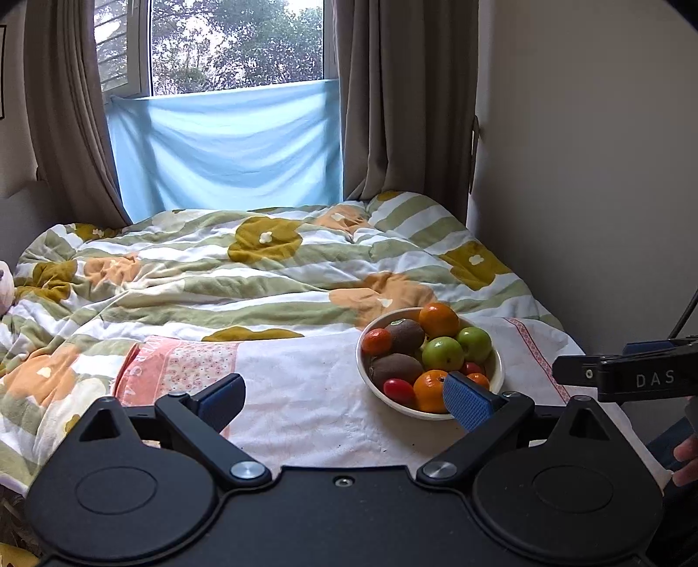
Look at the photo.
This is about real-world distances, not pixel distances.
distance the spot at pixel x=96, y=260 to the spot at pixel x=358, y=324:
96.3 centimetres
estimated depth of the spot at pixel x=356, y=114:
117.0 centimetres
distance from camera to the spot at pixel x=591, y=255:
78.6 centimetres
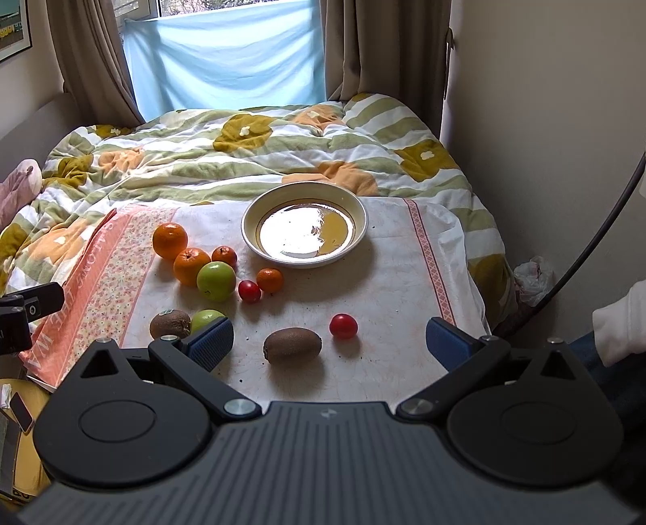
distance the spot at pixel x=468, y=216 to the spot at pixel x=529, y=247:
32.2 centimetres
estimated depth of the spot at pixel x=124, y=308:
38.7 centimetres
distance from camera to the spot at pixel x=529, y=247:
83.5 centimetres
